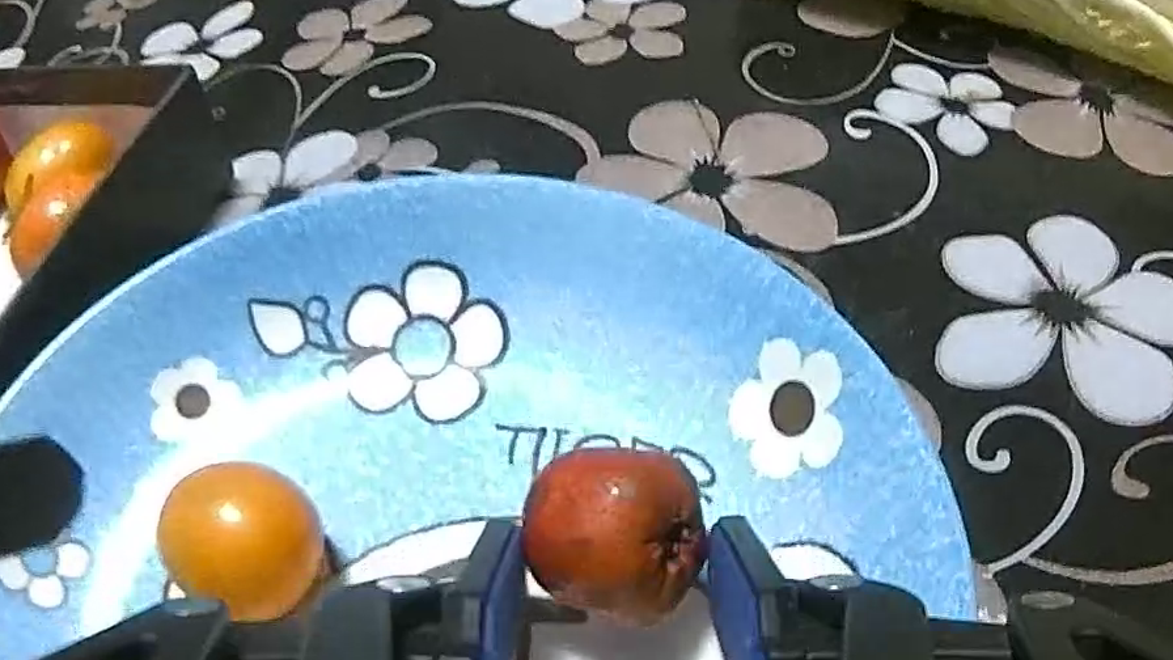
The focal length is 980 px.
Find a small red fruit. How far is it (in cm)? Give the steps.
Pixel: (615, 536)
Opposite edges: (608, 615), (618, 448)
Size in the image = sqrt((618 - 608)^2 + (615 - 448)^2) = 167 px
Physical size: about 2.5 cm
Depth = focal length * physical size / size in the image = 980 * 2.5 / 167 = 14.7 cm
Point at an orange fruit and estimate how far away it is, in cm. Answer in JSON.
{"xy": [242, 542], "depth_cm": 16.6}
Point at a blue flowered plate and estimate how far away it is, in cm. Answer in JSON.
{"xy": [596, 248], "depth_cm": 21.4}
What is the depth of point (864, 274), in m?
0.240
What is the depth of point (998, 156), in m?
0.266
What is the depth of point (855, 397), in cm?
17.7
